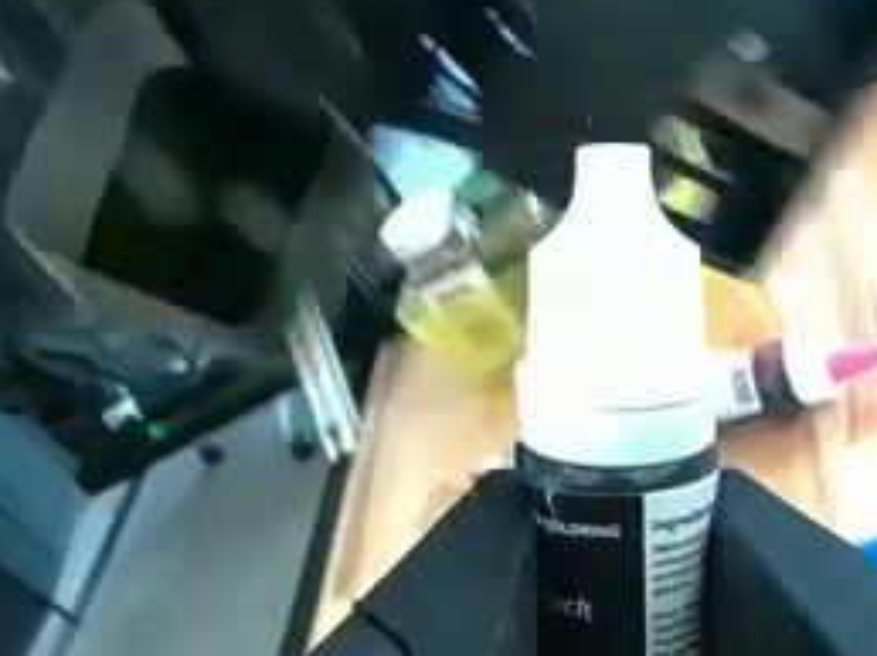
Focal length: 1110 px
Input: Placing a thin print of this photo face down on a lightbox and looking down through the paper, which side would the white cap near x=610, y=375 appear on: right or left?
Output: Left
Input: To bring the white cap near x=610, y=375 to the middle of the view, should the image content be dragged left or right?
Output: Left
